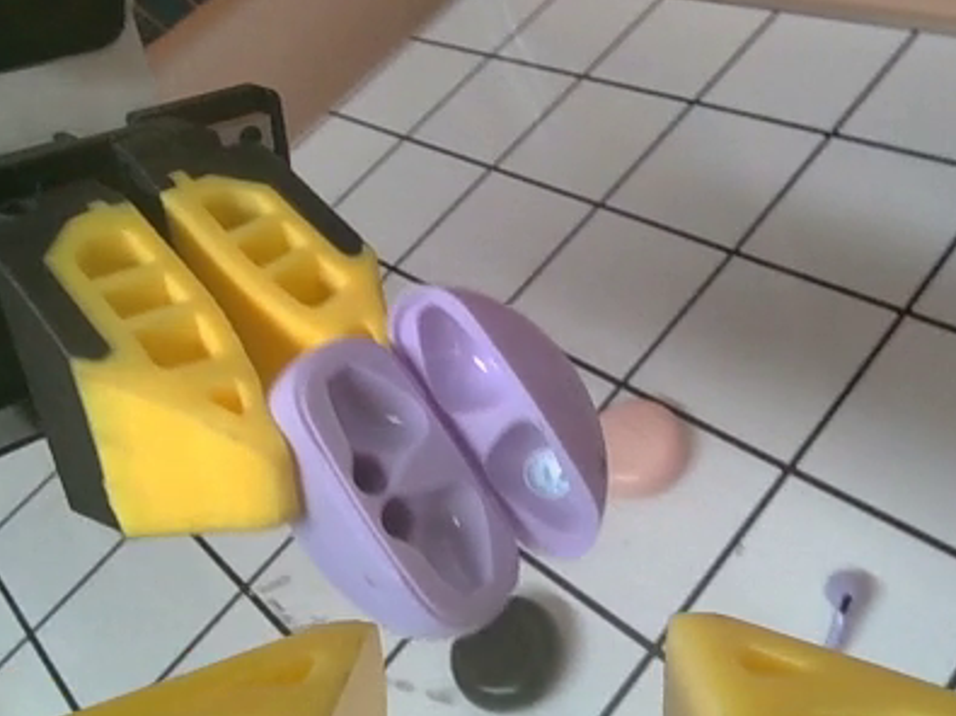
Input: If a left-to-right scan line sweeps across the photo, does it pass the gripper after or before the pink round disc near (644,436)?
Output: before
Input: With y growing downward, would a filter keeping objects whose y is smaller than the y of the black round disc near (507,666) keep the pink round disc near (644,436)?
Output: yes
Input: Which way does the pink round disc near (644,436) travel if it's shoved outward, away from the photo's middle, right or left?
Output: right
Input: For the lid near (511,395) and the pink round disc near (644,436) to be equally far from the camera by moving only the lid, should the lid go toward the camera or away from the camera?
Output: away from the camera
